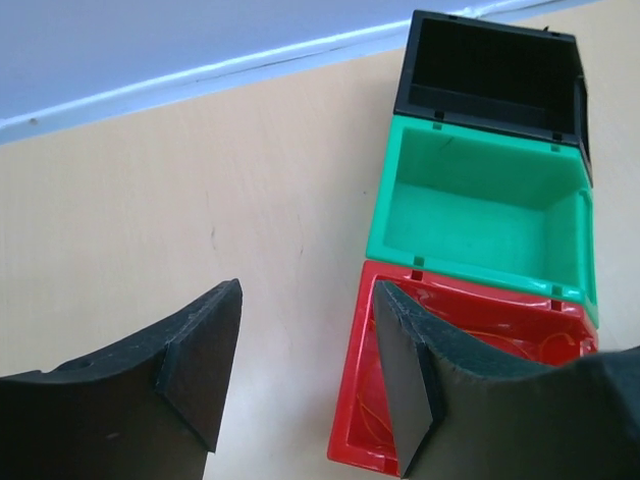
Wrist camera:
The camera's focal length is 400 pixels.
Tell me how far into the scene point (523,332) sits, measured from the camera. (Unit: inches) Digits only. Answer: 11.4
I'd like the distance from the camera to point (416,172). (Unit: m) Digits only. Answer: 0.348
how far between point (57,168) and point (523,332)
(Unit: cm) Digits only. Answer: 43.2
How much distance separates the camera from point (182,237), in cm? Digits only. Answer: 35.0
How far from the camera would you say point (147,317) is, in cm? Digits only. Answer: 32.2
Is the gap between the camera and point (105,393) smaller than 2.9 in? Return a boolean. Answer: true
